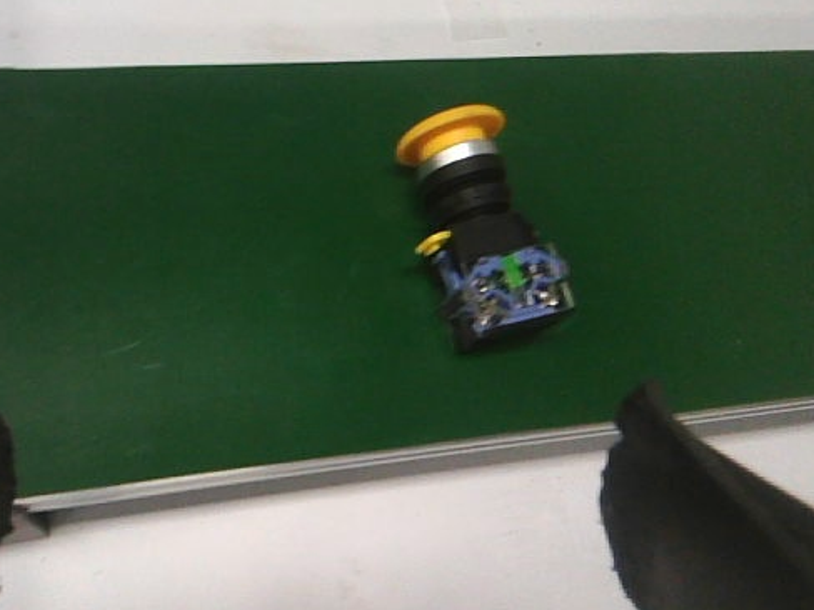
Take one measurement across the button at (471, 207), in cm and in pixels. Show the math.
True span ≈ 8.2 cm
Opposite edges: (434, 113), (521, 332)
Apparent span = sqrt((521 - 434)^2 + (332 - 113)^2) = 236 px
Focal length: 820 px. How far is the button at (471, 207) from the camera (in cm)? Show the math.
Distance = focal length * true span / apparent span = 820 * 8.2 / 236 = 28.5 cm
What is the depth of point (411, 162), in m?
0.303
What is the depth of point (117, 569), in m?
0.302
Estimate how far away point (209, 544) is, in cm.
31.0
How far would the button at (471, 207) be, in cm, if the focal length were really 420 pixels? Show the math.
Distance = focal length * true span / apparent span = 420 * 8.2 / 236 = 14.6 cm
